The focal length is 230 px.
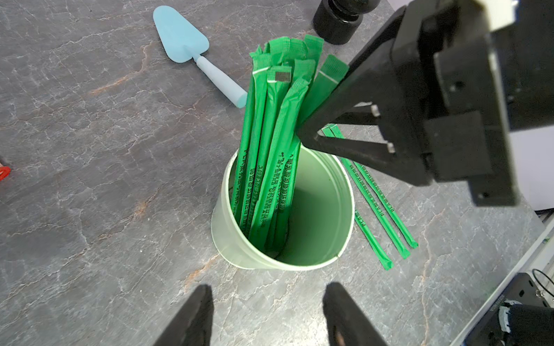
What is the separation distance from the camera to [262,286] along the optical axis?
29.9 centimetres

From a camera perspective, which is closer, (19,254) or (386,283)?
(19,254)

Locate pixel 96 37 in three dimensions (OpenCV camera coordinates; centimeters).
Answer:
(-26.9, -18.9, 32.9)

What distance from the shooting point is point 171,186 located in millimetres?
300

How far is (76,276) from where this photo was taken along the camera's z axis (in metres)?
0.24

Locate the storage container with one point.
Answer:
(320, 211)

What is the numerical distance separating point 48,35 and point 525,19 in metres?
0.48

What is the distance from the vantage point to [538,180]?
0.54 meters

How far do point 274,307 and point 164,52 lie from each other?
383mm

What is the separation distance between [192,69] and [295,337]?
385mm

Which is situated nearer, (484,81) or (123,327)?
(484,81)

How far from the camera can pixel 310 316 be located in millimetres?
307

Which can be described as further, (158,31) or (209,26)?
(209,26)

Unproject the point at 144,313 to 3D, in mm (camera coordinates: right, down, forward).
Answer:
(-143, 142, 252)

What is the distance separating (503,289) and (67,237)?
65.0 cm

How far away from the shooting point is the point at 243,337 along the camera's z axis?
27.6cm

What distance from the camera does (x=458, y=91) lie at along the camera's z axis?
84mm

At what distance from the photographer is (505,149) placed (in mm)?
92
